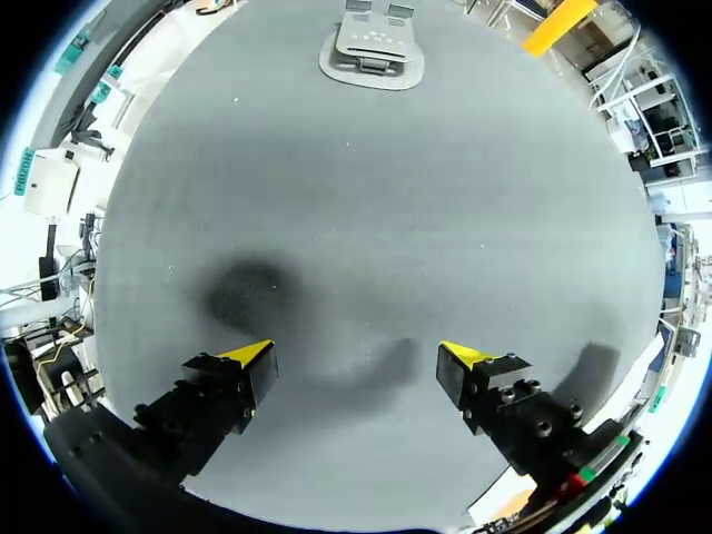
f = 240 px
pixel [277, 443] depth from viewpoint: 13.6 cm
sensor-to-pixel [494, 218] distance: 14.4 cm
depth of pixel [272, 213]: 13.3 cm
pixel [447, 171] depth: 14.1 cm
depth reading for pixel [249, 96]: 12.9 cm
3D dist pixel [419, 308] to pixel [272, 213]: 10.8 cm
